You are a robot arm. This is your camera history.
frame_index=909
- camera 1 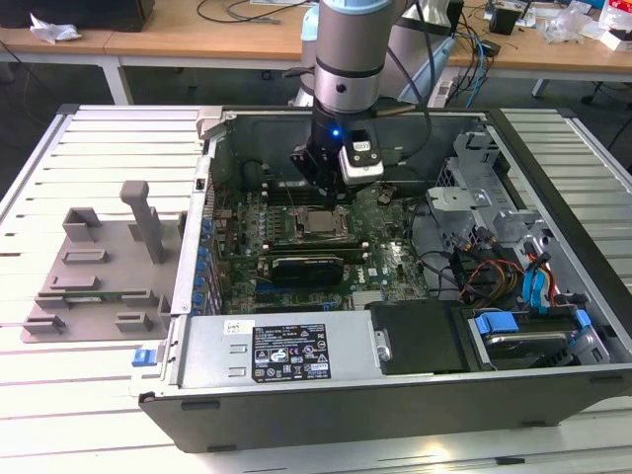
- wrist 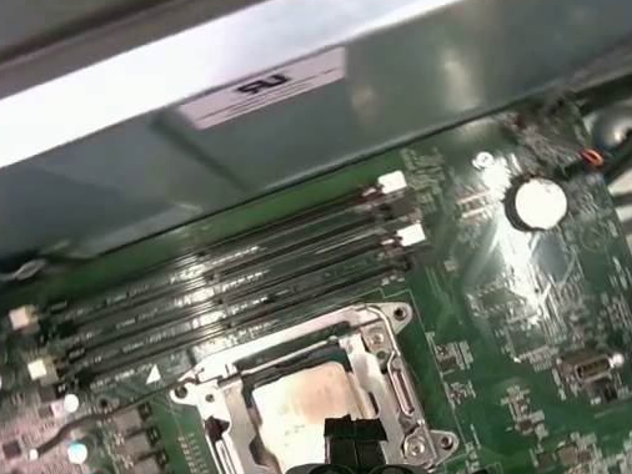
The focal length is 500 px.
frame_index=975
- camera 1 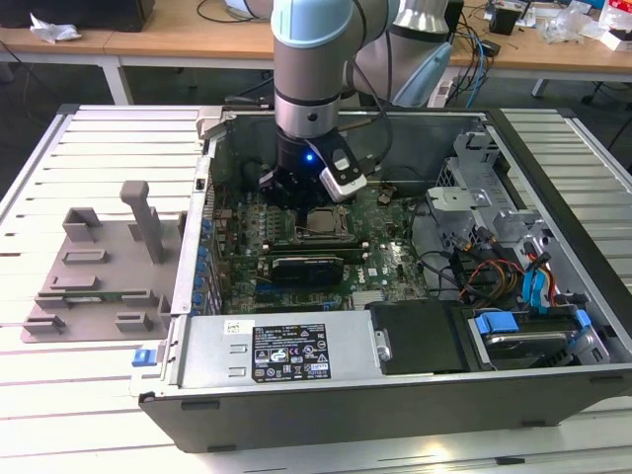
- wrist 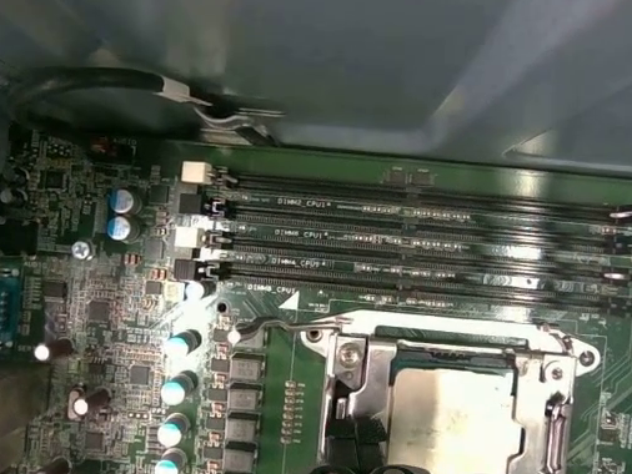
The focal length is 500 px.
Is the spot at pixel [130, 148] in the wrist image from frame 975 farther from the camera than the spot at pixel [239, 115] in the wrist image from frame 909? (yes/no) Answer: yes
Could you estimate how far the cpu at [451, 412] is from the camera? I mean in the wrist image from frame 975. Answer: ~6.3in
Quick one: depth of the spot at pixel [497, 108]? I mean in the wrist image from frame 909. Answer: ~7.9in
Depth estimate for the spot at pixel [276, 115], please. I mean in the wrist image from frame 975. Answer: ~6.1in
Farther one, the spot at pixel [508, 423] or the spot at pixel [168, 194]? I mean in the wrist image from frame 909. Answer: the spot at pixel [508, 423]
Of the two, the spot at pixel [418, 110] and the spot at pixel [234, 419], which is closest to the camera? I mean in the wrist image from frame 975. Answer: the spot at pixel [418, 110]
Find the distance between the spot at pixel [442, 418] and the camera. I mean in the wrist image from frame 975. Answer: ~6.3in
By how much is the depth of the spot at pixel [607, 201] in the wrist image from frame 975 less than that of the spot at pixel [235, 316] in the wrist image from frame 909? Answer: 1.3in
